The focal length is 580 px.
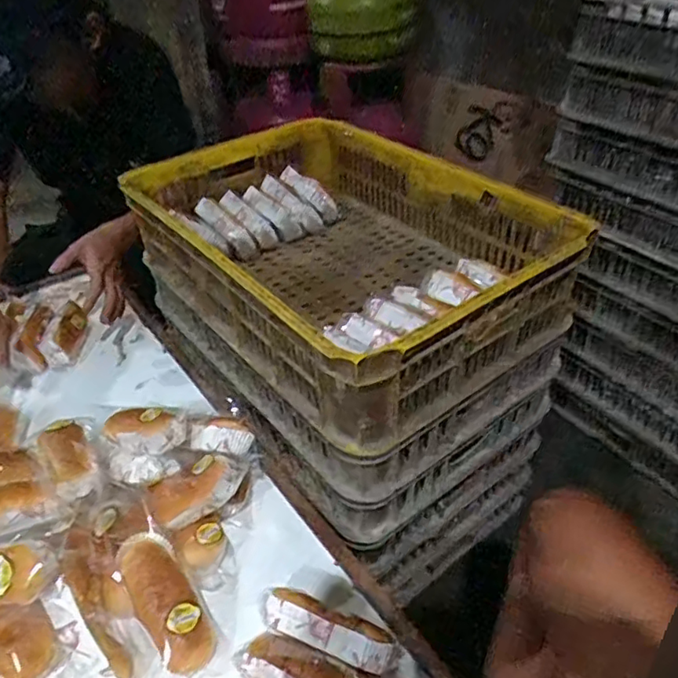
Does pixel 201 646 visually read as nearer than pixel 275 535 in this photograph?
Yes

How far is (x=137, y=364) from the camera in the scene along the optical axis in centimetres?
101.1

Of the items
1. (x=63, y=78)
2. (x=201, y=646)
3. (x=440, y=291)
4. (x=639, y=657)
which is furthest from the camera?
(x=63, y=78)

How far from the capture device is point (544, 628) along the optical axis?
578mm

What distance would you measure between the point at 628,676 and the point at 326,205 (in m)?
0.793

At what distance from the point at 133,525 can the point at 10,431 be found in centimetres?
27.7

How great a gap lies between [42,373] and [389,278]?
23.63 inches

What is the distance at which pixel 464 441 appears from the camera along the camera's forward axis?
771mm

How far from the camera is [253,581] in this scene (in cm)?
67.9

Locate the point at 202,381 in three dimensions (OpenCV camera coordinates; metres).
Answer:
(-0.222, 0.069, 0.937)

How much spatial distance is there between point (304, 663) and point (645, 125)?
0.977 metres

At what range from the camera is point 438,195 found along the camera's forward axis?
968 mm

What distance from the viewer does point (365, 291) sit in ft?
2.959

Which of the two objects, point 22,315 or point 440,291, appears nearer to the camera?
point 440,291

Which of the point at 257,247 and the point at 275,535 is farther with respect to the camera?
the point at 257,247

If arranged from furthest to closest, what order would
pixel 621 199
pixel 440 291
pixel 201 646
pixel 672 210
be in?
1. pixel 621 199
2. pixel 672 210
3. pixel 440 291
4. pixel 201 646

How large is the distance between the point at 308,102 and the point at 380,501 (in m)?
1.514

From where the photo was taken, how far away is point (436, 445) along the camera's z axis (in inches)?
29.17

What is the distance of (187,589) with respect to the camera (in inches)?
24.62

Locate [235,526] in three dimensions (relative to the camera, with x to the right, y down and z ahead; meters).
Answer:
(-0.131, 0.237, 0.728)

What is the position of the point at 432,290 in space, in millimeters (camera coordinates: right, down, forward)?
(132, -68, 815)

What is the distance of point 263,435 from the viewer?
0.853 metres

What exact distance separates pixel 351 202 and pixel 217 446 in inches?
23.37
